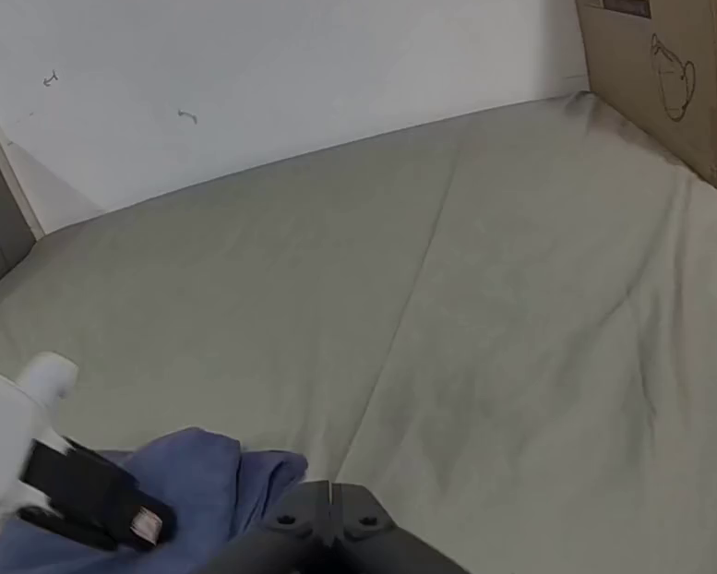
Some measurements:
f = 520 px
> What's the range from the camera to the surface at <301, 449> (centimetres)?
40.4
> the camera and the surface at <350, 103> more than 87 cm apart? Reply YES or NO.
YES
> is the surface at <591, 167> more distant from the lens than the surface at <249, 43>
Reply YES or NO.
NO
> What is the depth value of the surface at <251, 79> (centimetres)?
112.0
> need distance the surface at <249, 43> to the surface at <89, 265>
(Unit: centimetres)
59.6
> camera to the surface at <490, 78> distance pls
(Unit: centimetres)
108.7
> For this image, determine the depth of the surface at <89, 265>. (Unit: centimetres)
95.5
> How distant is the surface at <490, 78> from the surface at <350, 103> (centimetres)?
32.2
